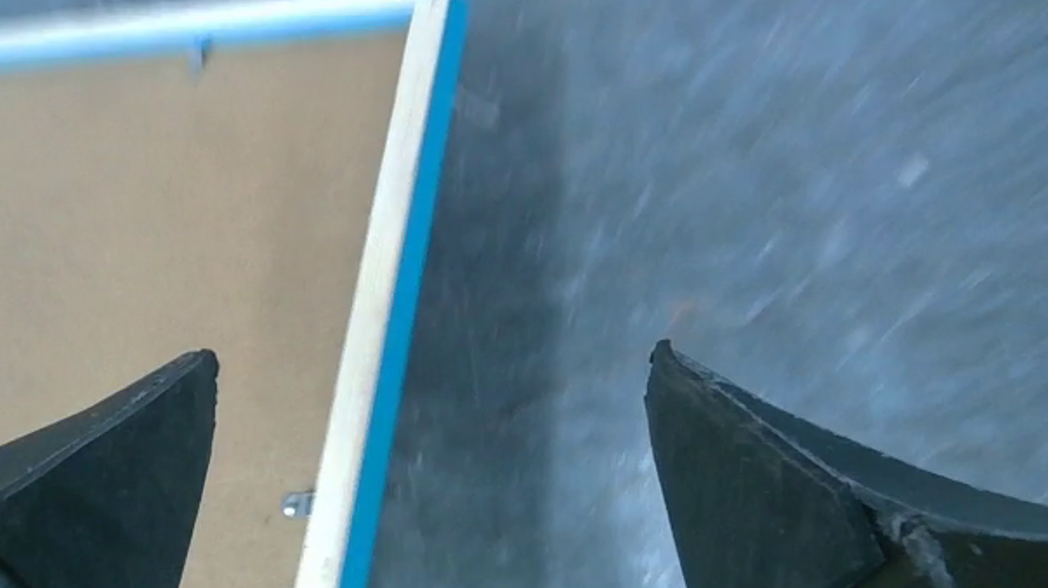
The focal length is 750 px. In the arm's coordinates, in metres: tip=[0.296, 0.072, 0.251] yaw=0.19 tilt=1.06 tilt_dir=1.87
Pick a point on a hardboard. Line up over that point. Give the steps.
Hardboard: pixel (40, 226)
Where the gripper would land: (520, 391)
Error right in the image ~ -0.223 m
Error up in the image ~ 0.078 m
Image right, in the arm's axes = (cos(yaw), sin(yaw)) = (cos(0.19), sin(0.19)) = (0.982, 0.189)
Image up, in the arm's axes = (-sin(yaw), cos(yaw)) = (-0.189, 0.982)
Move = error right * image right + error up * image up = -0.223 * (0.982, 0.189) + 0.078 * (-0.189, 0.982) = (-0.234, 0.034) m
Target = tip + move = (0.296, 0.072) + (-0.234, 0.034) = (0.062, 0.106) m
Length of the move = sqrt((-0.234)**2 + 0.034**2) = 0.236 m
Lined up to begin with (within 0.02 m)? 0.236 >= 0.02, so no
